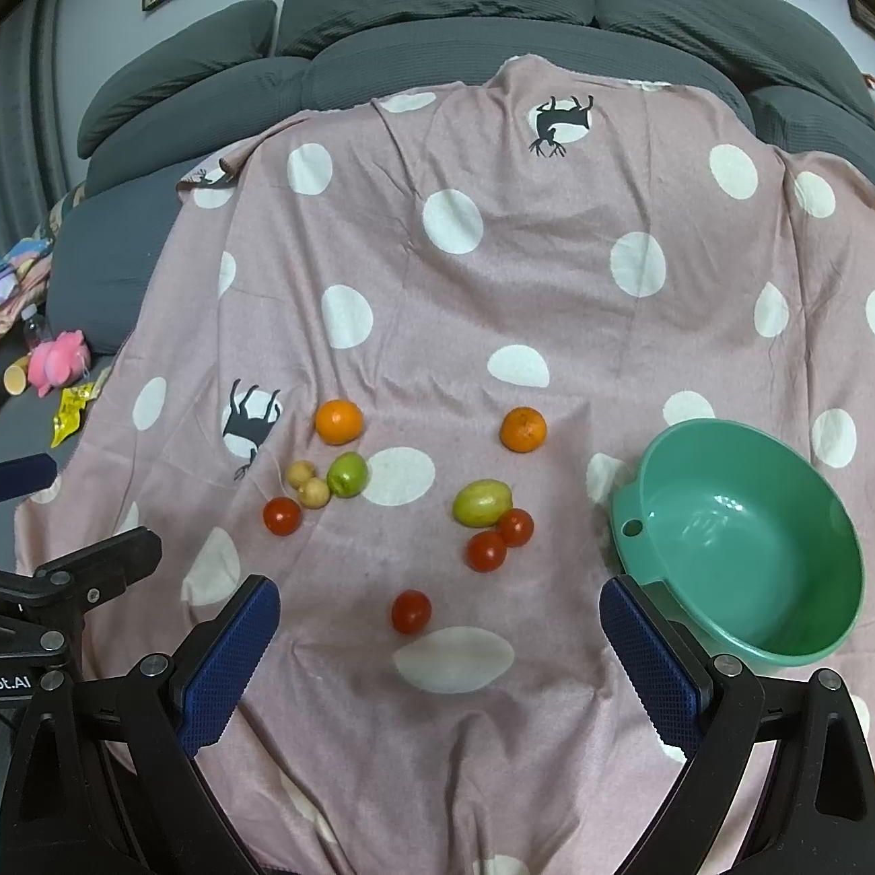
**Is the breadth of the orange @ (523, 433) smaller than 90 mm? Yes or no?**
Yes.

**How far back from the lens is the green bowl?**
298 mm.

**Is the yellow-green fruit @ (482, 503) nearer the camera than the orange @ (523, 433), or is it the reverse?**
The yellow-green fruit.

